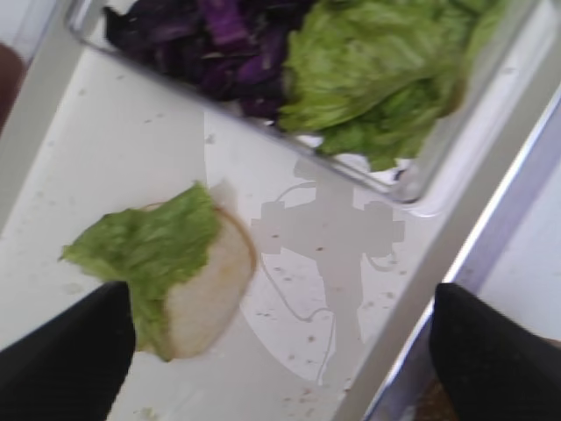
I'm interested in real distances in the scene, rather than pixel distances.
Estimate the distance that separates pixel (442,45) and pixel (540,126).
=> About 7.3 centimetres.
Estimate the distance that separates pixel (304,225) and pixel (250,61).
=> About 9.6 centimetres.
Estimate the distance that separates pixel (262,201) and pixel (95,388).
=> About 15.9 centimetres.
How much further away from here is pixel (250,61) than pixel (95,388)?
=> About 13.4 centimetres.
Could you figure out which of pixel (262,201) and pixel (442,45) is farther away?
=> Pixel (262,201).
